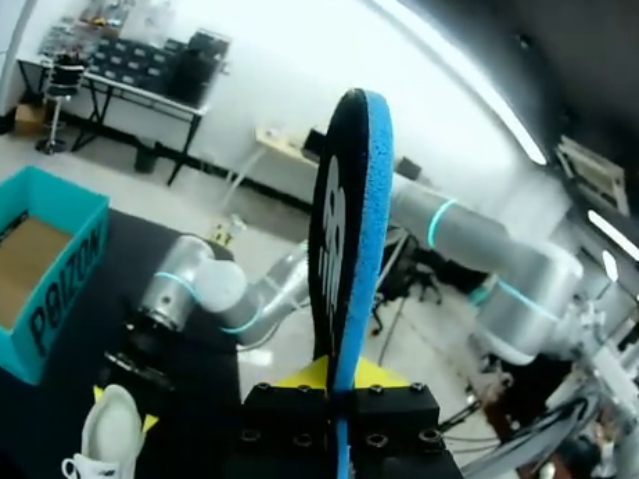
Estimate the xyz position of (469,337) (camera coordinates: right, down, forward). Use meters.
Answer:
(1.836, 1.213, 3.142)

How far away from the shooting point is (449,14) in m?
2.156

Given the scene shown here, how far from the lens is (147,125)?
2.496 m

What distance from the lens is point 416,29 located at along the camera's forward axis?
7.437ft

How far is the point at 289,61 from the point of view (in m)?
2.455

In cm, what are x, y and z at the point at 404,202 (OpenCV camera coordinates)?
(16.1, -7.1, 54.3)

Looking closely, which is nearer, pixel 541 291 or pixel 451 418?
pixel 541 291

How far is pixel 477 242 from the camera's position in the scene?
41.4 cm

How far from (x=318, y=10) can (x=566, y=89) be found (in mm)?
3337

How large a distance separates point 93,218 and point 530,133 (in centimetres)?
433.8

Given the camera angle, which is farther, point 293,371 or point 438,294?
point 438,294

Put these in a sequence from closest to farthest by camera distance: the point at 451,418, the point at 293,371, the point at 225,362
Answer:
the point at 225,362 → the point at 451,418 → the point at 293,371

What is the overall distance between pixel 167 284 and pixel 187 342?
0.162 m

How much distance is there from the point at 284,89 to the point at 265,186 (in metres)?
1.122

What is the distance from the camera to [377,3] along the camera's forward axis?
220.8cm

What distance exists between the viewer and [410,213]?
524 millimetres

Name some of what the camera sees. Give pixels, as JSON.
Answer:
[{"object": "shoe", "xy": [108, 461]}, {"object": "insole", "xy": [349, 224]}]

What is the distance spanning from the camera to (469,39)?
233.6 cm
